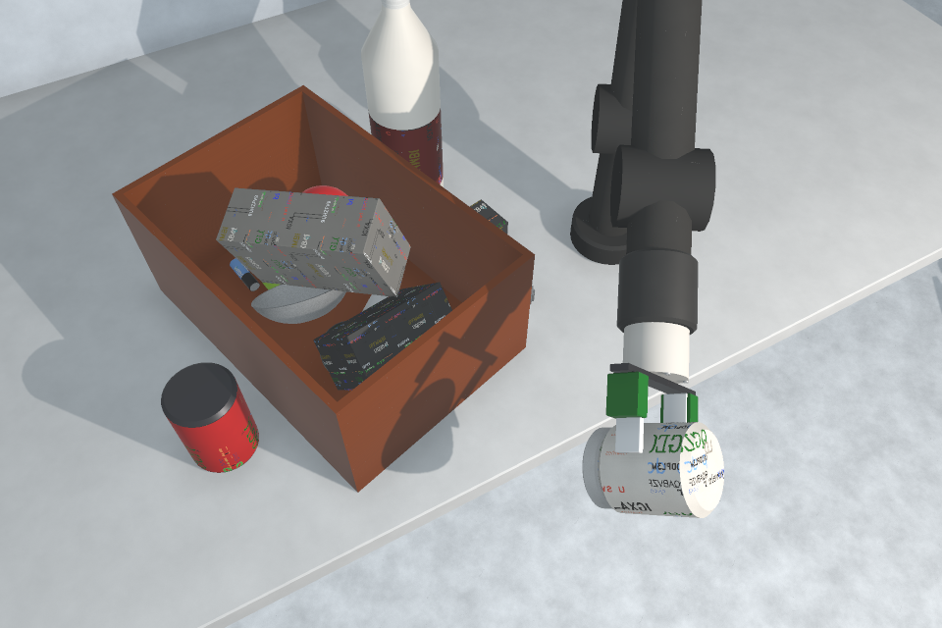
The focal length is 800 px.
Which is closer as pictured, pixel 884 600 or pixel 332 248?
pixel 332 248

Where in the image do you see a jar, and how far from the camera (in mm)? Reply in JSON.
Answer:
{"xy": [656, 473], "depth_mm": 625}

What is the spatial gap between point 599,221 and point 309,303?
0.378 metres

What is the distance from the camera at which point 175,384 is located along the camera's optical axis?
79.3cm

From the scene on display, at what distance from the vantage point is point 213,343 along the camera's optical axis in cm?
95.1

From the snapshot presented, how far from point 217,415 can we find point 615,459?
15.10 inches

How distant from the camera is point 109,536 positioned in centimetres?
81.5

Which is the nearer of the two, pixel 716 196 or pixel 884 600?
pixel 716 196

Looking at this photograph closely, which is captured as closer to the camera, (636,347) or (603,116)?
(636,347)

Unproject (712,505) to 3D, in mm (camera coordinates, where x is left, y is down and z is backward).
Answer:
(-193, 153, -638)

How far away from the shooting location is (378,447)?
0.813m

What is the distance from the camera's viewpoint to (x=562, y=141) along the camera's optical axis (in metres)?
1.161

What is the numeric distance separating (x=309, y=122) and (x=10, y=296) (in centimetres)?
43.0

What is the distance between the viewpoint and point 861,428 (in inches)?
70.05

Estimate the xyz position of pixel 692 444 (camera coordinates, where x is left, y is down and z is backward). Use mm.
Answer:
(-172, 102, -622)

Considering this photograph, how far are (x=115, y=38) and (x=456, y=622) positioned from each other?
3.876 feet

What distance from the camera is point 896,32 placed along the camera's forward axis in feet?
4.318

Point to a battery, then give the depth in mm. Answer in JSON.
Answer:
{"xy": [244, 275], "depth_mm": 993}

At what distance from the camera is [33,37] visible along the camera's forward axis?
46.44 inches
